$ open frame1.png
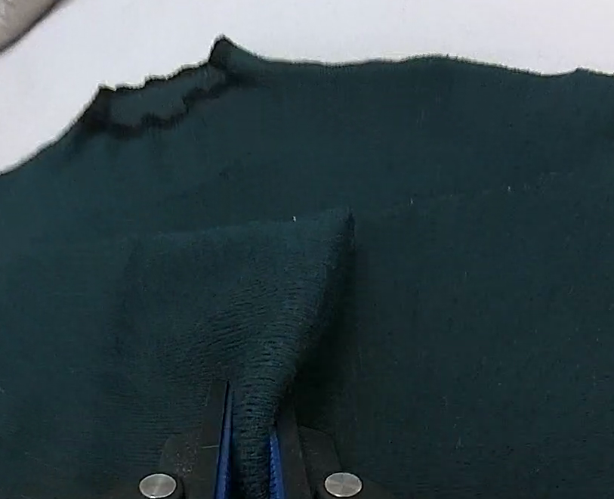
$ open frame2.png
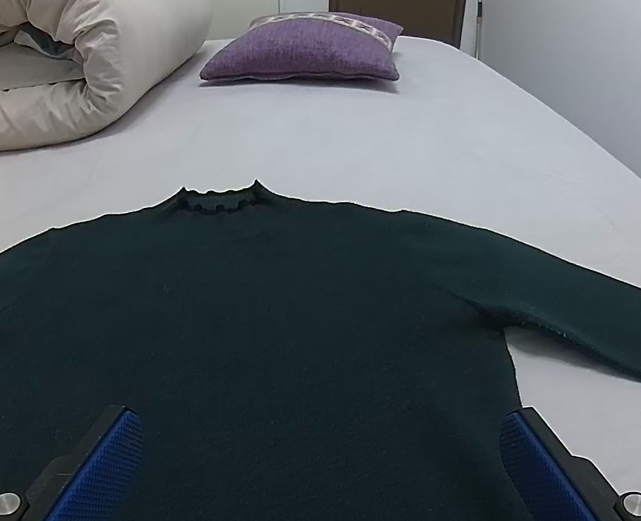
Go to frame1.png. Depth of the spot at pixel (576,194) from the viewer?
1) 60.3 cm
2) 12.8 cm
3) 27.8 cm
2

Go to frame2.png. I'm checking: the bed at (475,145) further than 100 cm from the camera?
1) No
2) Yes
1

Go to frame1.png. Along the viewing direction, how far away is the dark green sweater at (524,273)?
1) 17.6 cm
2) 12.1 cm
2

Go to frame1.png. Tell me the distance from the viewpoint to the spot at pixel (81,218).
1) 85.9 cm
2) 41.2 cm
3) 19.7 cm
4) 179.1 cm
3

